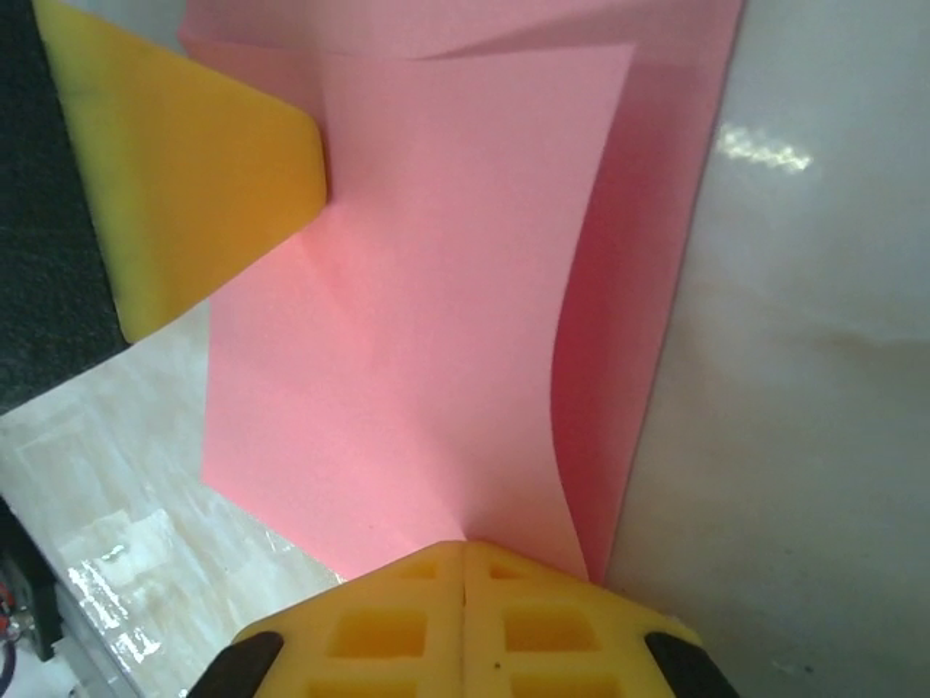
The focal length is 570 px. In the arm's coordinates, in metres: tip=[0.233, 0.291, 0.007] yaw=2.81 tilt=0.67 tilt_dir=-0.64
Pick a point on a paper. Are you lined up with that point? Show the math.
Paper: pixel (388, 396)
Where the gripper would land if lowered straight down: (469, 571)
Gap right in the image ≈ -0.015 m
Gap up in the image ≈ 0.028 m
Image right, in the arm's axes = (cos(yaw), sin(yaw)) = (cos(2.81), sin(2.81)) = (-0.946, 0.326)
Image up, in the arm's axes = (-sin(yaw), cos(yaw)) = (-0.326, -0.946)
Move = gap right * image right + gap up * image up = -0.015 * (-0.946, 0.326) + 0.028 * (-0.326, -0.946) = (0.005, -0.031) m
Target = tip + move = (0.233, 0.291) + (0.005, -0.031) = (0.238, 0.260) m
Length of the move = sqrt(0.005^2 + (-0.031)^2) = 0.031 m
Lined up (within 0.02 m)? 0.031 >= 0.02, so no
